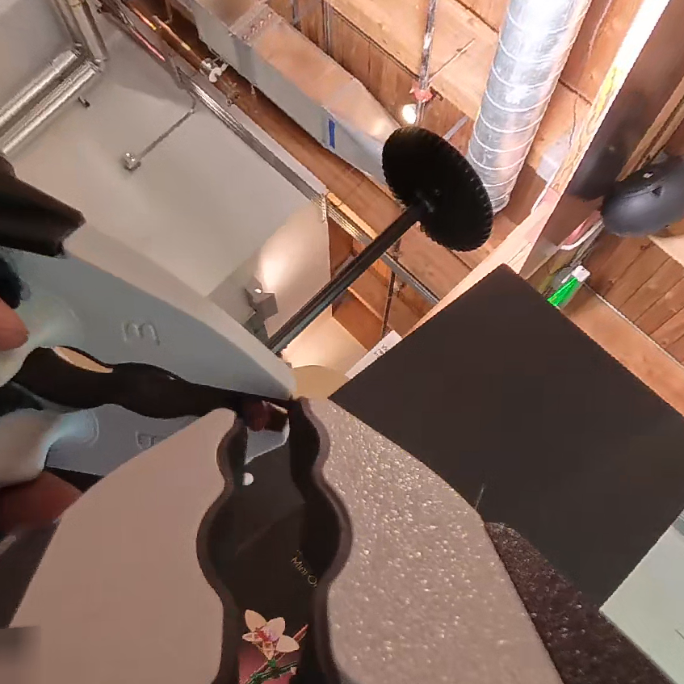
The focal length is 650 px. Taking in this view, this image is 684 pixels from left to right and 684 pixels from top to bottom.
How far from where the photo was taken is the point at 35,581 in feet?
0.25

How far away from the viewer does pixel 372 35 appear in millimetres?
3948

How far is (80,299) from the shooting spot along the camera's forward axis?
13.4 centimetres

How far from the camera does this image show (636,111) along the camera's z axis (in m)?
2.36

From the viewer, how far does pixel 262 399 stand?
14.1 centimetres

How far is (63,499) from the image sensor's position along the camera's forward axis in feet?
0.48
